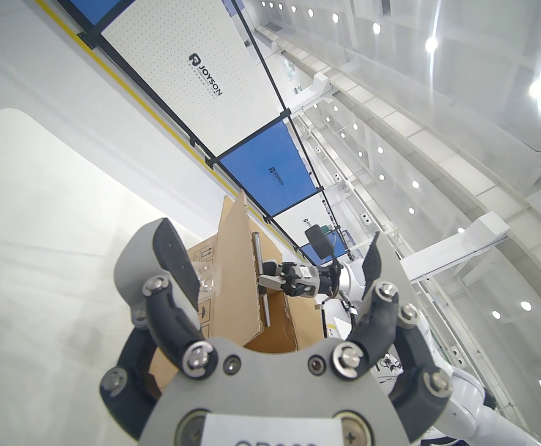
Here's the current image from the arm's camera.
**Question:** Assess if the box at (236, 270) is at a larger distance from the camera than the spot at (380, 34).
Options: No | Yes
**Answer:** No

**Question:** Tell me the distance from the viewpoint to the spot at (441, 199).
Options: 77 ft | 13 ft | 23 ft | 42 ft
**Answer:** 23 ft

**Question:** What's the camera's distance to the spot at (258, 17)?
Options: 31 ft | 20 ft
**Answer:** 31 ft

